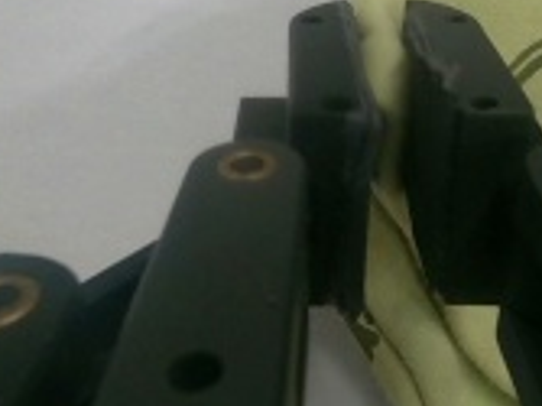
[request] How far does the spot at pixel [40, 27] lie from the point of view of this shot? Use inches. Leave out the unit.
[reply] 5.0
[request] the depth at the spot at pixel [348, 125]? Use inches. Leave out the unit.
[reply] 3.2
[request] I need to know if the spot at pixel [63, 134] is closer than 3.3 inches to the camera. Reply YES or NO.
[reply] NO
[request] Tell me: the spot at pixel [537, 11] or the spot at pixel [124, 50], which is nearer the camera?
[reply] spot at pixel [537, 11]
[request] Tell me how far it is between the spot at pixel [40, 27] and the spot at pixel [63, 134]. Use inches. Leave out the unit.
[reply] 0.8
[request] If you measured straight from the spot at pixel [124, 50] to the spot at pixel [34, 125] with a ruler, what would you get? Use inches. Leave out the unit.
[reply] 0.9
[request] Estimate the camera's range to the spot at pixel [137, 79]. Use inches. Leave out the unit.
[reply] 5.1
